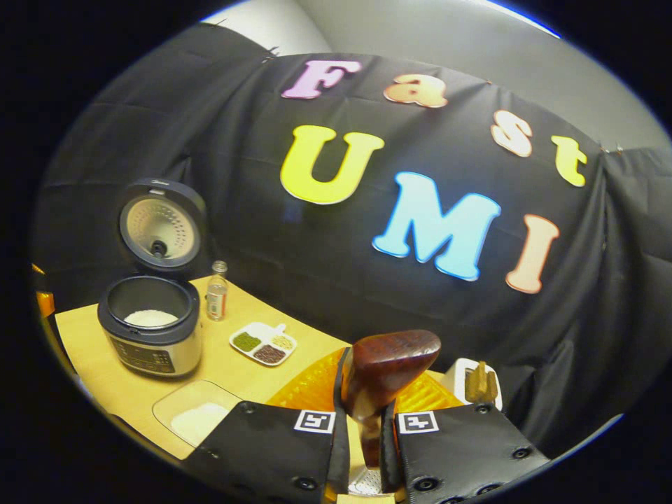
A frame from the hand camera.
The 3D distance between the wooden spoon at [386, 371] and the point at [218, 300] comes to 595 millimeters.
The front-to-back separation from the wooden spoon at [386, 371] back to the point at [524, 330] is 488 millimeters.
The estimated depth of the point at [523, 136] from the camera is 525 millimeters.
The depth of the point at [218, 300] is 540 millimeters.
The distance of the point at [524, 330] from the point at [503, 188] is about 594 millimeters.
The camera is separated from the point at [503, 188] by 563 millimeters.
